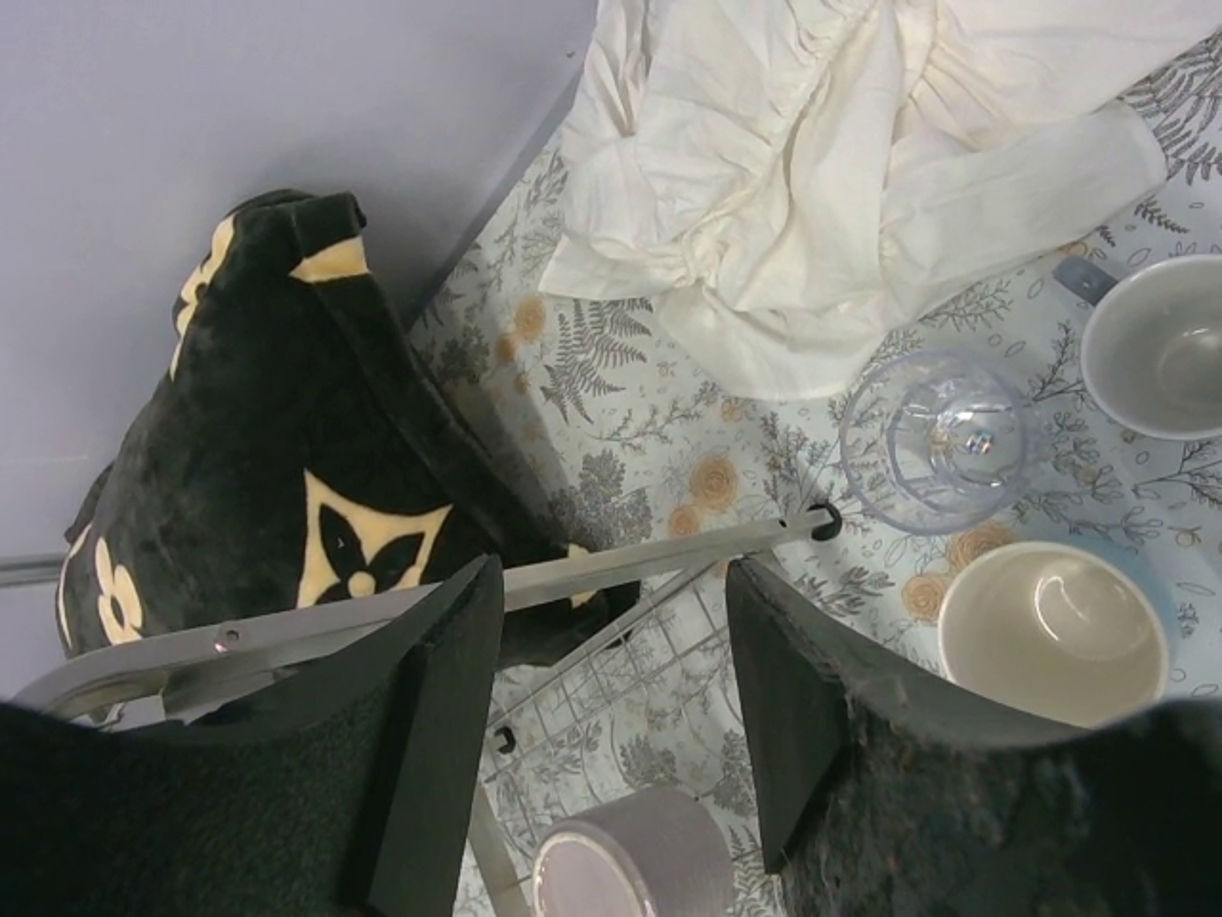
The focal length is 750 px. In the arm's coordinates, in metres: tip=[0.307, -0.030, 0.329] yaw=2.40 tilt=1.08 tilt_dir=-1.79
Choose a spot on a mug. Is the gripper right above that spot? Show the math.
Mug: at (1152, 342)
Going straight down, the gripper lands at: (1043, 499)
Error right in the image ≈ 0.050 m
Error up in the image ≈ 0.073 m
Image right, in the arm's axes = (cos(yaw), sin(yaw)) = (cos(2.40), sin(2.40)) = (-0.737, 0.675)
Image up, in the arm's axes = (-sin(yaw), cos(yaw)) = (-0.675, -0.737)
Move = error right · image right + error up · image up = 0.050 · (-0.737, 0.675) + 0.073 · (-0.675, -0.737) = (-0.086, -0.020) m
Goal = tip + move = (0.307, -0.030) + (-0.086, -0.020) = (0.221, -0.050) m
Distance to move = √((-0.086)² + (-0.020)²) = 0.088 m
Lined up (within 0.02 m)? 0.088 ≥ 0.02, so no
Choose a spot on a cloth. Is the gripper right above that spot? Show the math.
Cloth: at (799, 172)
Going straight down, the gripper lands at: (1043, 499)
Error right in the image ≈ -0.101 m
Error up in the image ≈ 0.176 m
Image right, in the arm's axes = (cos(yaw), sin(yaw)) = (cos(2.40), sin(2.40)) = (-0.737, 0.675)
Image up, in the arm's axes = (-sin(yaw), cos(yaw)) = (-0.675, -0.737)
Move = error right · image right + error up · image up = -0.101 · (-0.737, 0.675) + 0.176 · (-0.675, -0.737) = (-0.044, -0.198) m
Goal = tip + move = (0.307, -0.030) + (-0.044, -0.198) = (0.263, -0.228) m
Distance to move = √((-0.044)² + (-0.198)²) = 0.203 m
Lined up (within 0.02 m)? 0.203 ≥ 0.02, so no
